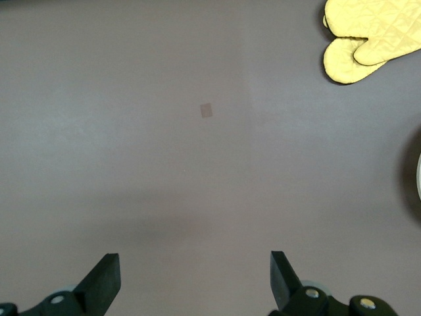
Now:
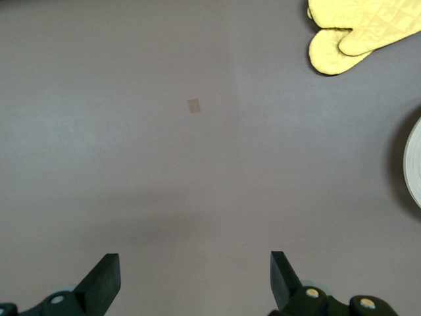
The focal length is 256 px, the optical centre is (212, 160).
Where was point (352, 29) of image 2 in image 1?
[367, 39]
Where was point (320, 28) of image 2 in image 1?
[336, 37]
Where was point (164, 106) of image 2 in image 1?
[176, 109]
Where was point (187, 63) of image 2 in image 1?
[200, 67]
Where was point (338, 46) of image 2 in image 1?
[353, 55]
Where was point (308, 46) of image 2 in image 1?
[323, 54]
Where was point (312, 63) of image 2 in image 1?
[326, 71]
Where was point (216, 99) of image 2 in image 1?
[229, 104]
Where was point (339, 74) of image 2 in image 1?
[353, 83]
